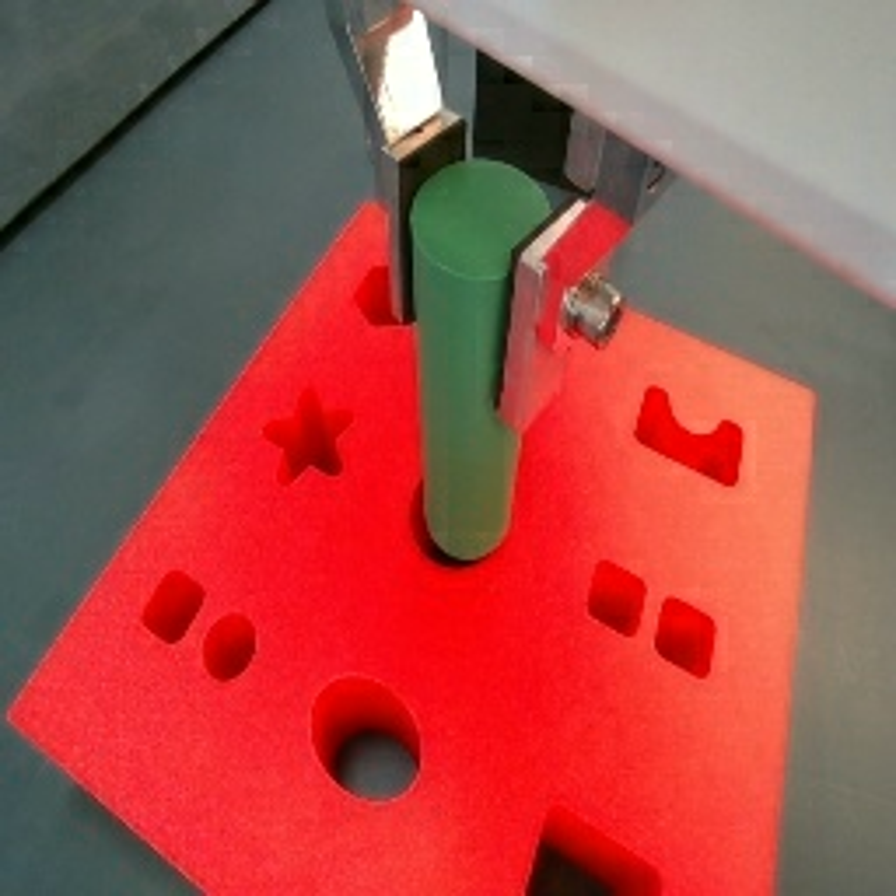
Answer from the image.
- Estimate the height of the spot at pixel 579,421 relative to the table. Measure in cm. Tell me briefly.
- Its height is 4.8 centimeters.
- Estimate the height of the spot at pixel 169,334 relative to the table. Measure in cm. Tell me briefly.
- It's 0.0 centimeters up.
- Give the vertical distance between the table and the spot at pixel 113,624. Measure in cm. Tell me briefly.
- It's 4.8 centimeters up.
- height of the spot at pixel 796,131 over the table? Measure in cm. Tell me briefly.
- Its height is 19.3 centimeters.
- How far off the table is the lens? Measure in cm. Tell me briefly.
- It's 22.8 centimeters up.
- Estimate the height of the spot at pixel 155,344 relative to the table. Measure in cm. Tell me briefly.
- It's 0.0 centimeters up.
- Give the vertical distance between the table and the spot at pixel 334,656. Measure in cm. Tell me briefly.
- Its height is 4.8 centimeters.
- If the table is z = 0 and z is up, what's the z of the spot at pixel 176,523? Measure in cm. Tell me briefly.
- It's 4.8 centimeters up.
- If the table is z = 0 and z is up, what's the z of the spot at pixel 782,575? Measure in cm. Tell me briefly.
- Its height is 4.7 centimeters.
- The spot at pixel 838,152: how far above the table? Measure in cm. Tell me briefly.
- It's 19.3 centimeters up.
